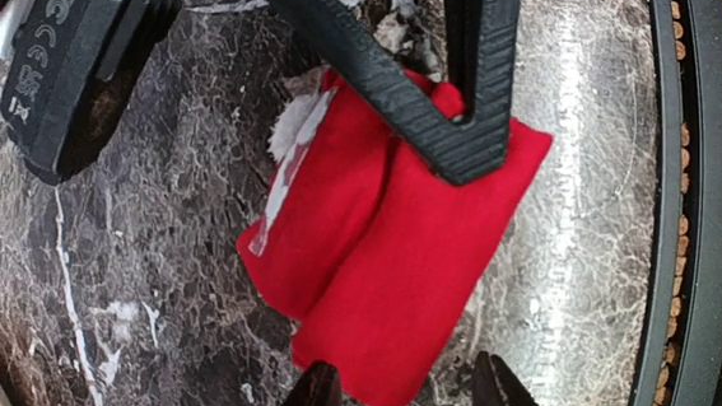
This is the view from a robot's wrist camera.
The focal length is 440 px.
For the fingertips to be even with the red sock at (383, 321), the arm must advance 1.6 cm.
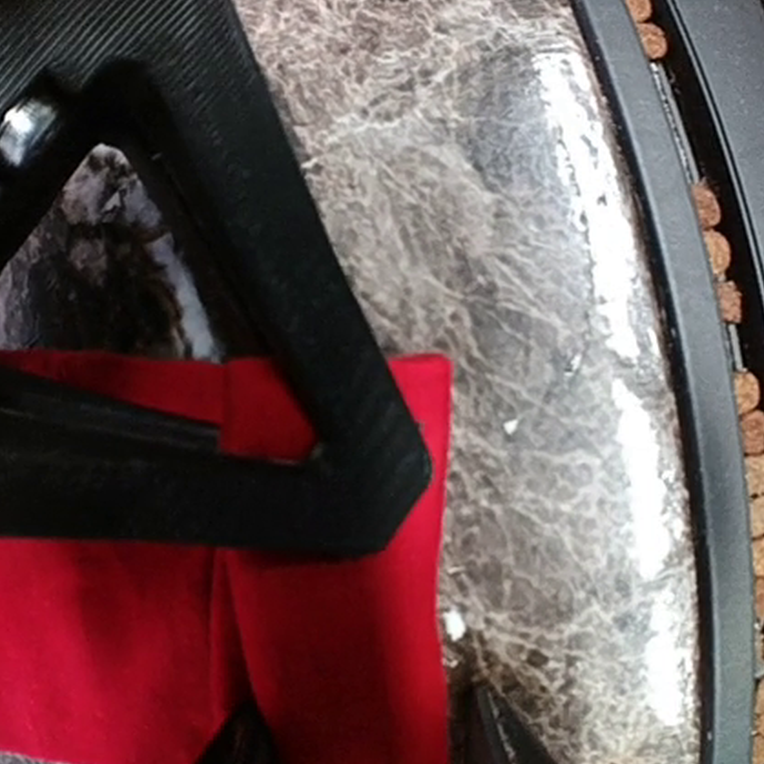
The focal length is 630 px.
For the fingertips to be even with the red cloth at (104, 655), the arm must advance 1.2 cm.
